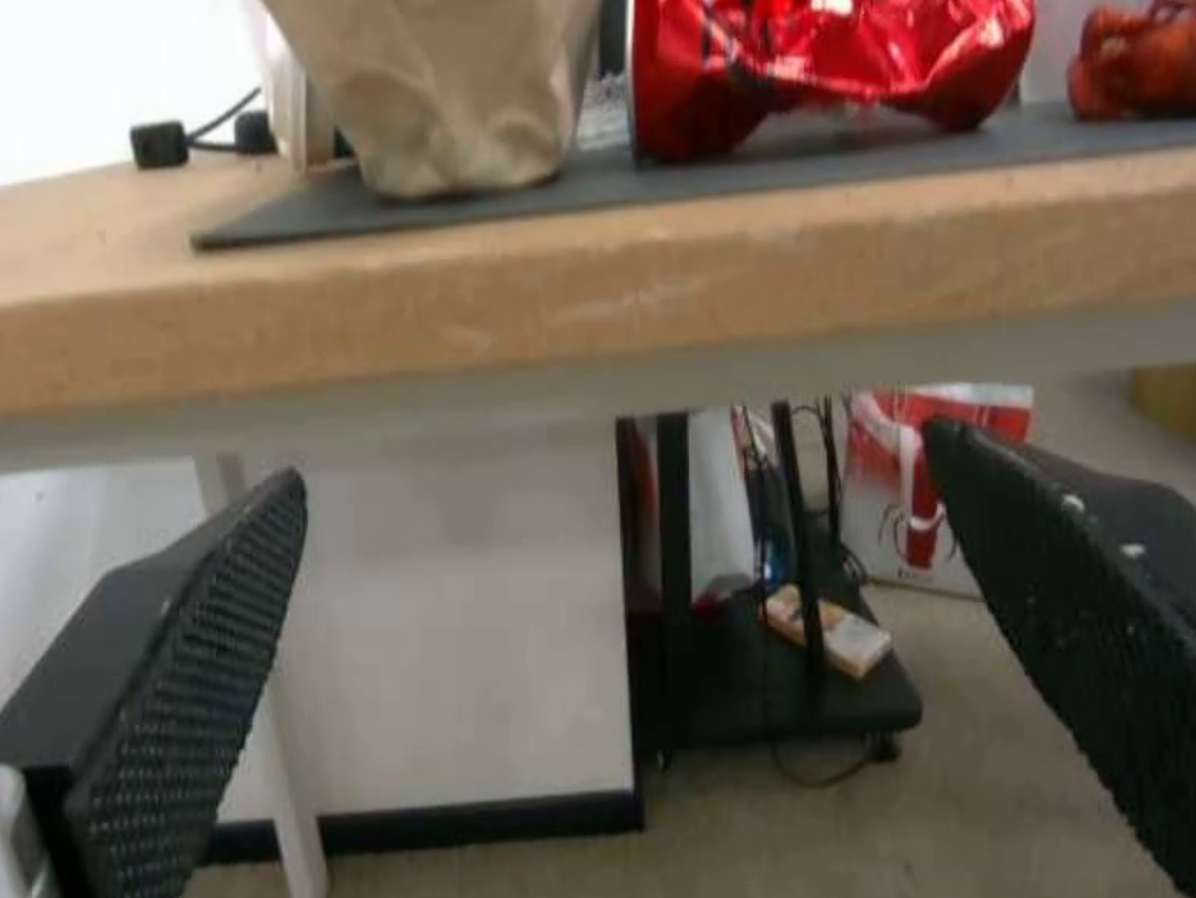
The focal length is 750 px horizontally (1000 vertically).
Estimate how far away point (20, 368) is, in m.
0.176
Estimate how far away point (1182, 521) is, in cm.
8.0
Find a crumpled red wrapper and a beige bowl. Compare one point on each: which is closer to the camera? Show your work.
Crumpled red wrapper: at (823, 36), depth ≈ 22.9 cm
Beige bowl: at (424, 13), depth ≈ 18.6 cm
Comparison: 18.6 < 22.9
Closer to the camera: beige bowl
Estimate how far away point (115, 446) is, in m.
0.197
